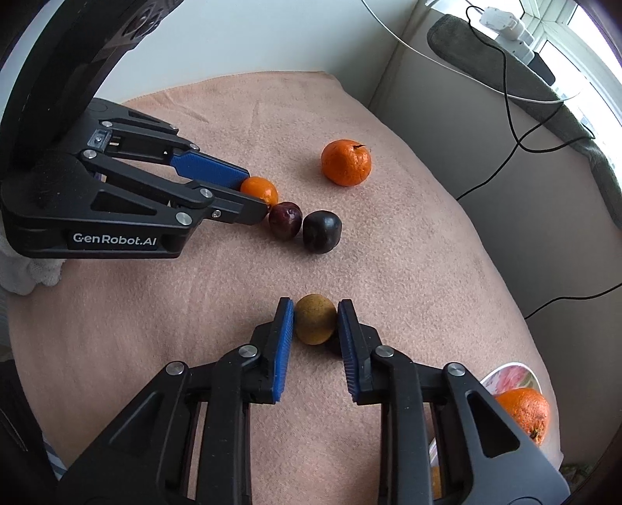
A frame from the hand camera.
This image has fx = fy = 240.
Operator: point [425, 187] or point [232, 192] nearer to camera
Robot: Going with point [232, 192].
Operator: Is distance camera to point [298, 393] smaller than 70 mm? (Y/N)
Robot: N
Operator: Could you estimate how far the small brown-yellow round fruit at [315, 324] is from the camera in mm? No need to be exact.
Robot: The camera is 117 mm from the small brown-yellow round fruit at [315, 324].
